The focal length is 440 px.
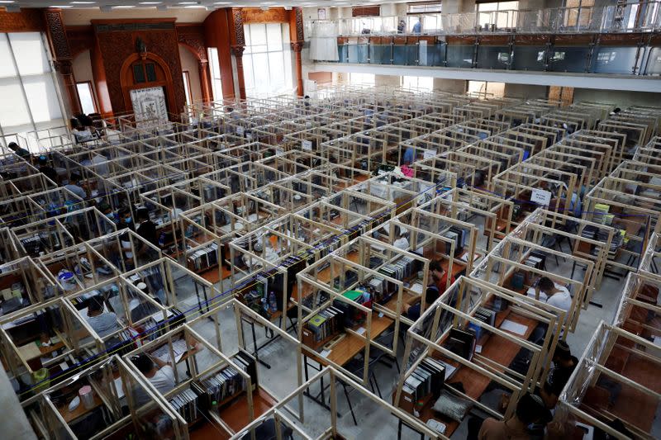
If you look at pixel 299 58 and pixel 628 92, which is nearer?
pixel 628 92

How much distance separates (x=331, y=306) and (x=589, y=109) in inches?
621

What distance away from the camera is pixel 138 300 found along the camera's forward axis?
6.69 m

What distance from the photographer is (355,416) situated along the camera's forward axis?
600 centimetres

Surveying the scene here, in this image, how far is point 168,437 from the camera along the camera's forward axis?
4.64 meters

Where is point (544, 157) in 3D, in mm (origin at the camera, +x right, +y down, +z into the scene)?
(5626, -1648, 11500)

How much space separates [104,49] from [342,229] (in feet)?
54.9

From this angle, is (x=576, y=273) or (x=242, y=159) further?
(x=242, y=159)

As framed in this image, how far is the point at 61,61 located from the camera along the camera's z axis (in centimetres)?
1778

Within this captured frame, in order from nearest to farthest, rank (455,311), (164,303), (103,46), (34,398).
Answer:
(34,398), (455,311), (164,303), (103,46)

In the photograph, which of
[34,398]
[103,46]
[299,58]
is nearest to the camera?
[34,398]

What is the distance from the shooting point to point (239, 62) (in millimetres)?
22969

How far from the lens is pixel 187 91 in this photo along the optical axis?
80.8 feet

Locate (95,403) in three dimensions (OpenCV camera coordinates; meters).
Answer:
(-2.78, 2.17, 5.18)

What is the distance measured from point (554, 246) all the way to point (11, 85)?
2008cm

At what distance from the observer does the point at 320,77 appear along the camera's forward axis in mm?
28375

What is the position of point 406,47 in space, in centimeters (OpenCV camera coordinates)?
(351, -792, 2011)

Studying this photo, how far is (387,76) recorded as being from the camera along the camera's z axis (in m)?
27.6

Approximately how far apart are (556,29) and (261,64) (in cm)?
1573

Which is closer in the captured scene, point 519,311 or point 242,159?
point 519,311

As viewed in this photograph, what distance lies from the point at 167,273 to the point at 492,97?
1869cm

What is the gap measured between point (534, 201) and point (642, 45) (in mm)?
7894

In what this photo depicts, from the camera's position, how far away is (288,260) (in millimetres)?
7223
